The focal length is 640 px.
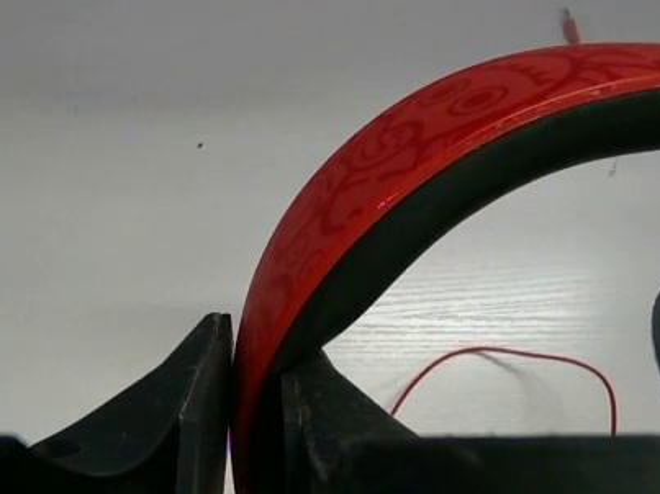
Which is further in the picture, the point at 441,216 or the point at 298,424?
the point at 441,216

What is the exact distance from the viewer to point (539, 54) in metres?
0.109

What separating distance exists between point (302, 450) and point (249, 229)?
1.405ft

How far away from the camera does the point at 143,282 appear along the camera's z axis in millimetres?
471

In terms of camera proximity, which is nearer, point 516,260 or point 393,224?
point 393,224

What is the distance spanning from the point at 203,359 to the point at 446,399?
389 mm

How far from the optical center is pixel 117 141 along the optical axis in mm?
506

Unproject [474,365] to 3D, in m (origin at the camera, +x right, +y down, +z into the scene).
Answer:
(0.106, 0.088, 0.483)

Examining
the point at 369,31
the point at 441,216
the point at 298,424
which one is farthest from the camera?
the point at 369,31

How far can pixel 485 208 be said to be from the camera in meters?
0.528

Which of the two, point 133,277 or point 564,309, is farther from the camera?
point 564,309

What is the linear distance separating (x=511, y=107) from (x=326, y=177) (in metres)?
0.034

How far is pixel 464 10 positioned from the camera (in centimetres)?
59.3

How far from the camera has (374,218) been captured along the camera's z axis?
100mm

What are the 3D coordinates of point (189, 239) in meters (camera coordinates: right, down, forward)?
(-0.109, -0.006, 0.486)

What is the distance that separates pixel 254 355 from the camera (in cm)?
10.9

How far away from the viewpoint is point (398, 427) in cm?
8.3

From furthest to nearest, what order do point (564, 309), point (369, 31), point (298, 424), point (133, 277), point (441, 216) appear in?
point (369, 31) > point (564, 309) > point (133, 277) > point (441, 216) > point (298, 424)

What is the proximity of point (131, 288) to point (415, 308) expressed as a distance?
21.4 centimetres

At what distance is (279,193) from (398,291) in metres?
0.121

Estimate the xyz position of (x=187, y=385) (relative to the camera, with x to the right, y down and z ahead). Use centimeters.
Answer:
(-2.2, 2.1, 9.7)

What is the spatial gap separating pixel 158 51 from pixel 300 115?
5.30 inches

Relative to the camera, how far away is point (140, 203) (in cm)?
49.1
